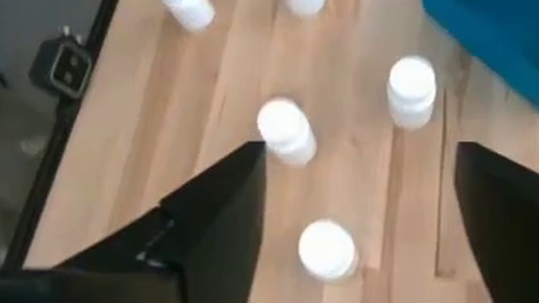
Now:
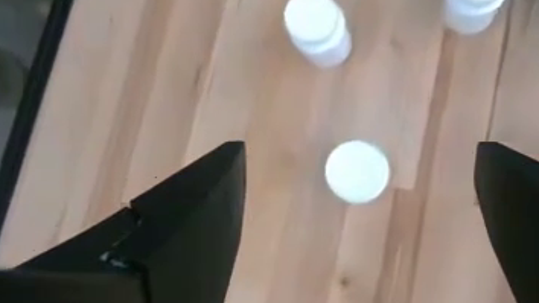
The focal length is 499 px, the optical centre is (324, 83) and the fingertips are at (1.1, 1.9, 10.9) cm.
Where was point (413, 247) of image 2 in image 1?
out of view
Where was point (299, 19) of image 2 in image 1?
[270, 124]
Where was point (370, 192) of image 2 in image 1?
[340, 266]
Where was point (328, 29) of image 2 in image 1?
[295, 131]
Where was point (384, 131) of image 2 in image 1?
[349, 217]
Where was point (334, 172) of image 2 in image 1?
[306, 251]
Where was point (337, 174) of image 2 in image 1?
[309, 252]
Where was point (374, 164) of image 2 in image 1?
[342, 241]
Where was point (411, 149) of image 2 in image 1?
[374, 232]
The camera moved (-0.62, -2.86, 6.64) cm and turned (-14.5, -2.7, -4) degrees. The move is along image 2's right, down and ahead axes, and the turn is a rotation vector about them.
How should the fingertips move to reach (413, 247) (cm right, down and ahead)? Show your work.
Match in image 1: out of view, so can't triangulate
Depth ≈ 35.1 cm
Right of the camera = (x - centre x) × depth / focal length = (413 - 324) × 35.1 / 499 = 6.3 cm
Down from the camera = (y - centre y) × depth / focal length = (247 - 83) × 35.1 / 499 = 11.5 cm
Offset = (right, down, depth) - fingertips = (6.3, 11.5, 35.1) - (1.1, 1.9, 10.9) = (5.2, 9.6, 24.2) cm
Would closing now pinch that exact spot? no
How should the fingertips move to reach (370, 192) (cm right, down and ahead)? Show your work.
Match in image 1: (340, 266)
Lens distortion: small
Corrected for the turn = (340, 266) rotated by (14.5, 2.7, 4) degrees = (354, 134)
Shift in y = 134 - 192 = -58 px
Pixels from centre = 134 - 83 = 51 px
Depth = (focal length × move down - pixels from centre × move ahead) / shift = (499 × (-2.86) - 51 × 6.64) / (-58) = (-1427.14 - 338.64) / (-58) = -1765.78 / (-58) = 30.4 cm
Right of the camera = (x - centre x) × depth / focal length = (370 - 324) × 30.4 / 499 = 2.8 cm
Down from the camera = (y - centre y) × depth / focal length = (192 - 83) × 30.4 / 499 = 6.6 cm
Offset = (right, down, depth) - fingertips = (2.8, 6.6, 30.4) - (1.1, 1.9, 10.9) = (1.7, 4.7, 19.5) cm
Would closing now pinch that exact spot? no
